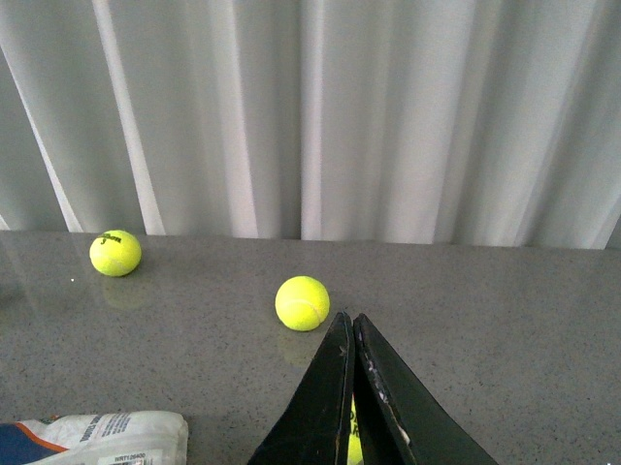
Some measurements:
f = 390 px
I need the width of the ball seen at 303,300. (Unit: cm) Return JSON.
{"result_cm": 6.6}
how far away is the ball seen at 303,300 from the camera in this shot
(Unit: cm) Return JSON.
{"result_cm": 46.5}
